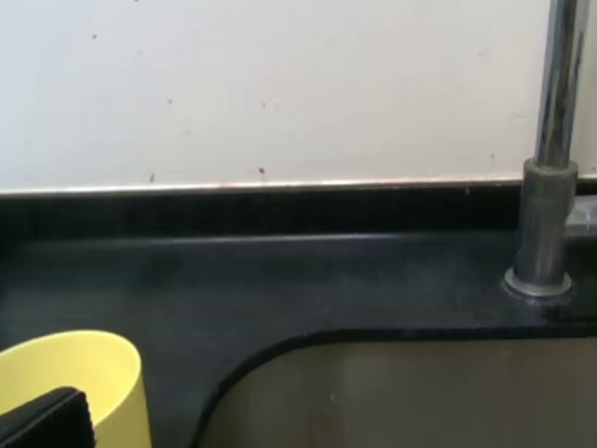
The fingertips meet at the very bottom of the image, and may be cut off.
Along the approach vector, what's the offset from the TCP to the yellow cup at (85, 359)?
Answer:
13 centimeters
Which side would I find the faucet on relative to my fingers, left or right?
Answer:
right
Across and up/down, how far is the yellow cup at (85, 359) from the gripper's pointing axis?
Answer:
13 centimeters left, 10 centimeters down
